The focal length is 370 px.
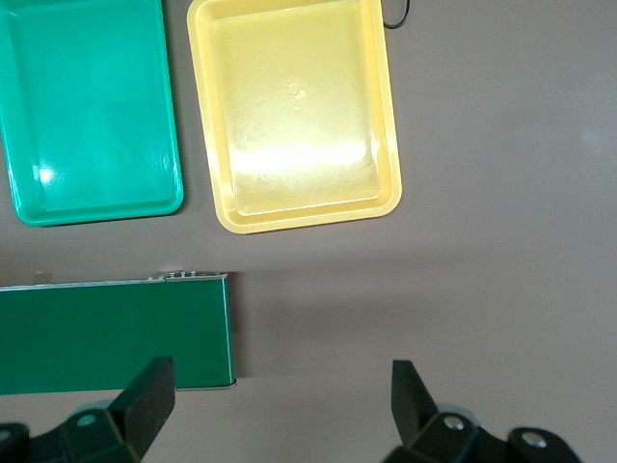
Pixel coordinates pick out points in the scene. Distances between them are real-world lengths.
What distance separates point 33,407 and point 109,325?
241 millimetres

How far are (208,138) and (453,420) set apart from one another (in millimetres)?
491

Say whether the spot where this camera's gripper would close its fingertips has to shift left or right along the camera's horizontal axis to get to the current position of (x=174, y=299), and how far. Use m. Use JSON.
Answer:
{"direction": "left", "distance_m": 0.174}

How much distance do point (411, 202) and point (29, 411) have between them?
2.245 ft

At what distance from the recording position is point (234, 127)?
54.3 centimetres

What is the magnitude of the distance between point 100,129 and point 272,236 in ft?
0.985

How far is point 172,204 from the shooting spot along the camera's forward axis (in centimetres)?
53.6

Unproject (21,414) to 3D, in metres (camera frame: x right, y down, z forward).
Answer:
(-0.463, 0.290, 0.593)

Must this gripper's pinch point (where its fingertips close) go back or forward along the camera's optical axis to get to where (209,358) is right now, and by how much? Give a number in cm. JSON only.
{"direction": "forward", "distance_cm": 34.7}

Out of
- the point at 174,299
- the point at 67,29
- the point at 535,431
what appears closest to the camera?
the point at 535,431

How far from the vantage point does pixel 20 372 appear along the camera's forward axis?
0.516 meters

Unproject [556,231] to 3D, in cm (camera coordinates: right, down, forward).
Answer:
(36.3, -0.3, 54.5)

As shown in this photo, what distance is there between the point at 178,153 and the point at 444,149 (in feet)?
1.259

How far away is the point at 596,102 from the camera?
0.527 metres

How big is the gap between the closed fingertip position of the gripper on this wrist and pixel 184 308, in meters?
0.379

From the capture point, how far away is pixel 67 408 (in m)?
0.590

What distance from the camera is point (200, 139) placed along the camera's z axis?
21.51 inches

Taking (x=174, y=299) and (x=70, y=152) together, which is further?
(x=70, y=152)

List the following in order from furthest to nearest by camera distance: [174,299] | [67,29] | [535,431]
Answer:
1. [67,29]
2. [174,299]
3. [535,431]

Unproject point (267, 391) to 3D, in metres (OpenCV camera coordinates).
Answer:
(-0.067, 0.246, 0.579)

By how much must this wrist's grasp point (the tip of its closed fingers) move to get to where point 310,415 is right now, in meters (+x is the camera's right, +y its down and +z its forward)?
(0.011, 0.225, 0.417)

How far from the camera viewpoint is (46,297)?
0.506 metres

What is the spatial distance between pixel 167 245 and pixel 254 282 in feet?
0.468

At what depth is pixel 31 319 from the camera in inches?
20.08

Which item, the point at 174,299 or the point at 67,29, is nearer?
the point at 174,299

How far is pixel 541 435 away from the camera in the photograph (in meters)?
0.095
